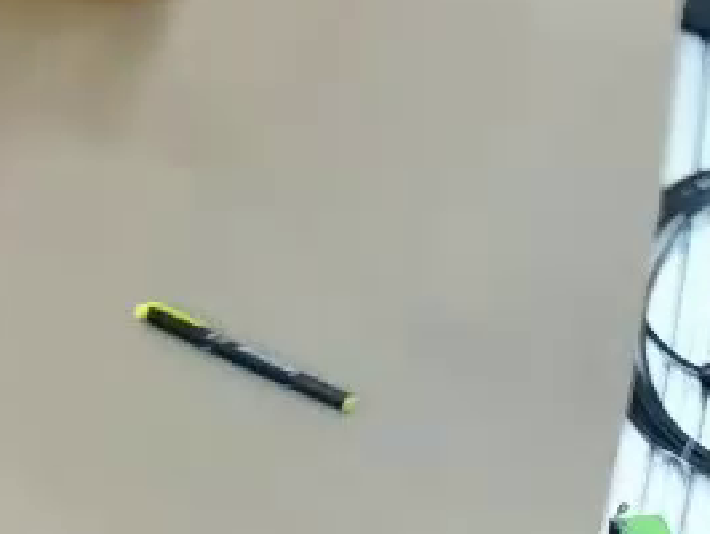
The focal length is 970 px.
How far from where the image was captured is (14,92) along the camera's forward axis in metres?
0.612

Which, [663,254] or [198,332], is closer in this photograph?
[198,332]

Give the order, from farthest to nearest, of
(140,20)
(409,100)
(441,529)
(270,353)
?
(140,20), (409,100), (270,353), (441,529)

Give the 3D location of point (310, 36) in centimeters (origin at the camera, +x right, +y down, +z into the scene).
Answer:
(-2.6, -14.5, 59.6)

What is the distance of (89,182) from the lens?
58.0 cm

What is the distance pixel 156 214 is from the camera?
0.566 meters

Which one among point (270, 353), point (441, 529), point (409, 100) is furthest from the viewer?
point (409, 100)

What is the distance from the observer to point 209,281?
54.8cm

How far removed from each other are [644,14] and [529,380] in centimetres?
24.4

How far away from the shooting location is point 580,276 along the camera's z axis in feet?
1.713

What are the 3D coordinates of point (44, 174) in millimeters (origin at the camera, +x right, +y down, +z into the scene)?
(-196, -58, 586)

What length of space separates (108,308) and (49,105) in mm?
152

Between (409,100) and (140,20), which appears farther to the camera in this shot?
(140,20)

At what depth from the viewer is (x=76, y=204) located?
1.891 ft

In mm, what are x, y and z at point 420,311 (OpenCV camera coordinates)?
(36, 24, 526)

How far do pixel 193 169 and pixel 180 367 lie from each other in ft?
0.401

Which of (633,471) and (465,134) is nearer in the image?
(465,134)

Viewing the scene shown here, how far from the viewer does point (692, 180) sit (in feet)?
2.205

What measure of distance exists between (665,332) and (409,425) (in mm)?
237

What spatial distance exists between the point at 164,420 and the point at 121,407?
27 millimetres

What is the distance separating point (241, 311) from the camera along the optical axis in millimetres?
539

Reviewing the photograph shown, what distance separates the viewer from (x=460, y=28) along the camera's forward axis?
585mm

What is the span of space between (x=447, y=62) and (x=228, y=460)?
0.881 feet
